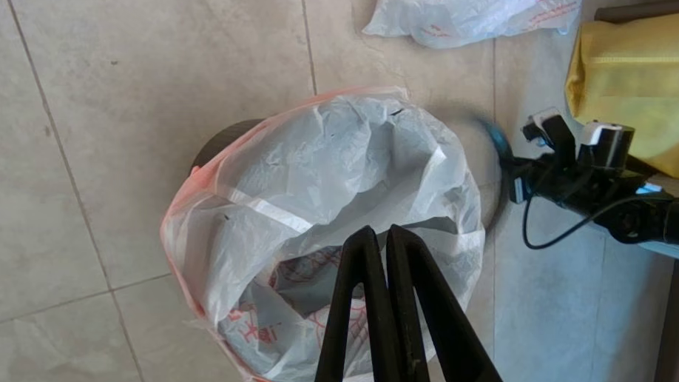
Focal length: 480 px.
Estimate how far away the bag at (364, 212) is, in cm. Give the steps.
True size ≈ 24.5 cm
Opposite edges: (199, 316), (462, 151)
Size in pixels = √((462 − 199)² + (316 − 151)²) = 310 px
Depth = focal length × true size ÷ size in pixels = 480 × 24.5 ÷ 310 = 37.9 cm
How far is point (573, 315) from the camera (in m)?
1.011
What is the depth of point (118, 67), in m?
0.518
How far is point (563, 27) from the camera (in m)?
0.714
